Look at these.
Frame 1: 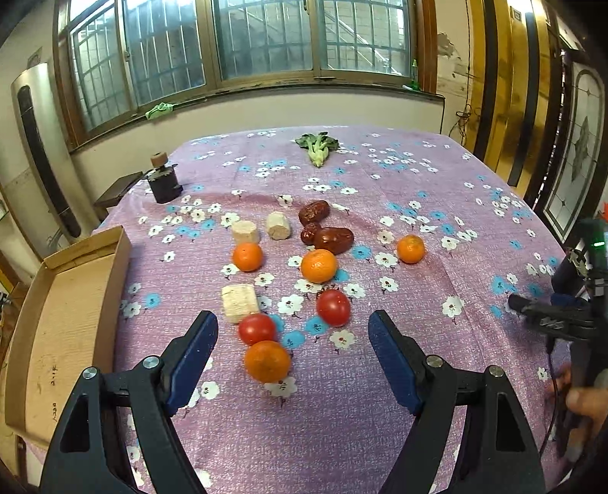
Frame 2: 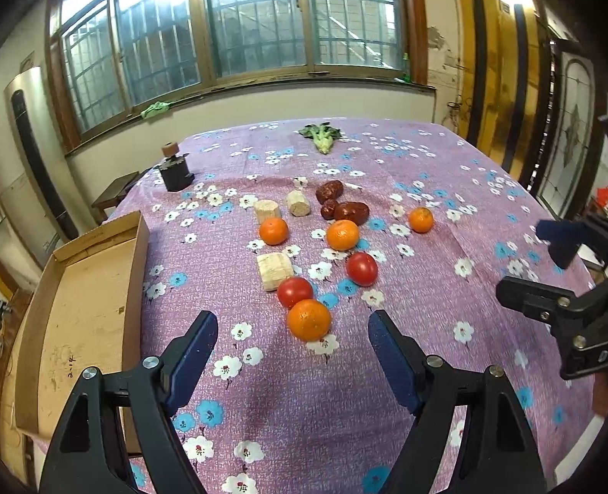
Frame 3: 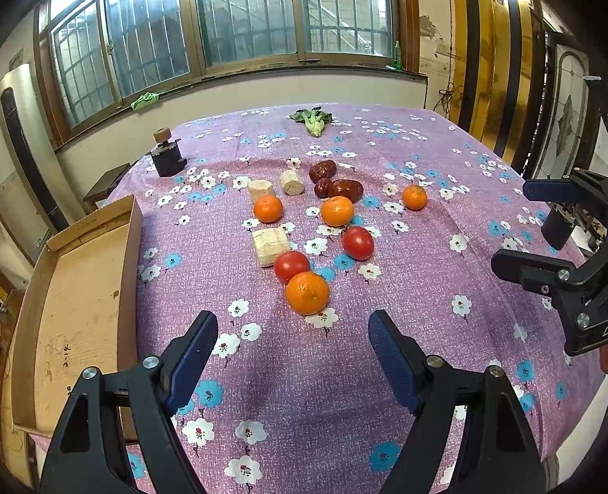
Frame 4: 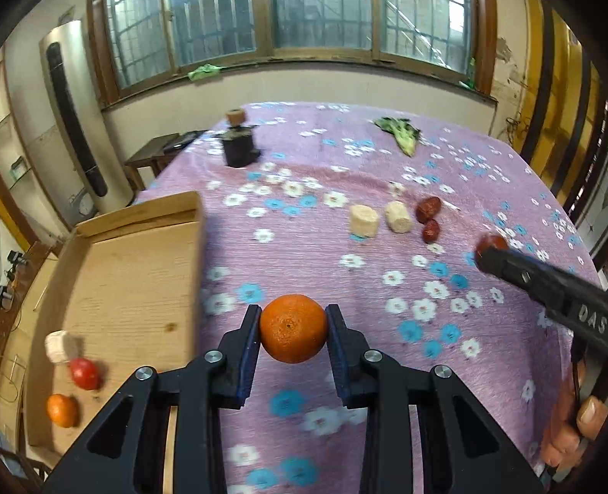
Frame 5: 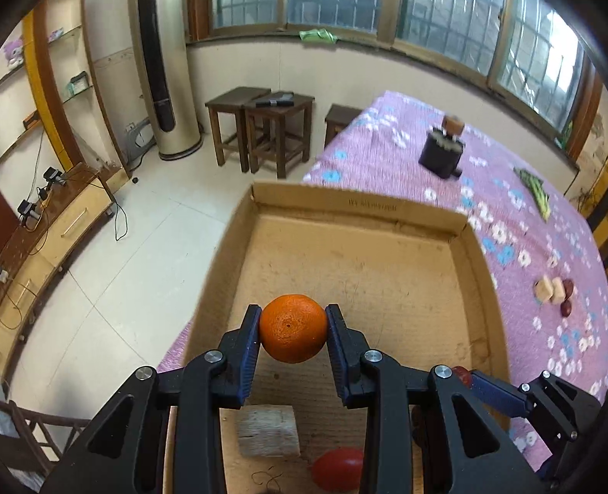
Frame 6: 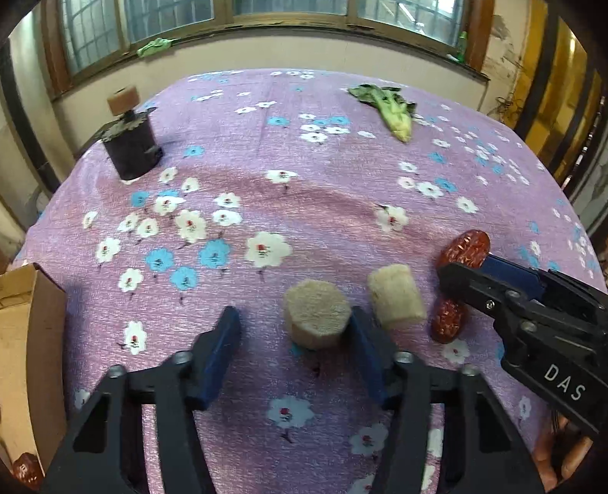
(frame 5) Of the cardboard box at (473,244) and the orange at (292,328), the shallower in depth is the orange.
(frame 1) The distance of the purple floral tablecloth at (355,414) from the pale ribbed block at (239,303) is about 5.3in.
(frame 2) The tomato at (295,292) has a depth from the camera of 7.7in.
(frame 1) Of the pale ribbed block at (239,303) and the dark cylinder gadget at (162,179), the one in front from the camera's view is the pale ribbed block.
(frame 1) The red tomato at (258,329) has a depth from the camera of 7.0in.
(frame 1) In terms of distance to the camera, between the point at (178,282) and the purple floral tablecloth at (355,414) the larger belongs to the point at (178,282).
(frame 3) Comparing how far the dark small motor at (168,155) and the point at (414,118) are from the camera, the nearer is the dark small motor at (168,155).
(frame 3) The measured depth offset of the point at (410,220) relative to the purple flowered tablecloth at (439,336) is 4.0in.
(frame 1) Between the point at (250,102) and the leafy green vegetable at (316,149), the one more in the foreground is the leafy green vegetable at (316,149).
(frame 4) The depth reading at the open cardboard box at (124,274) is 8.1in.
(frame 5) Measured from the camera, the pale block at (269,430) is 3.4in away.
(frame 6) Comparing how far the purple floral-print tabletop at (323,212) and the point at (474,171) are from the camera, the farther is the point at (474,171).
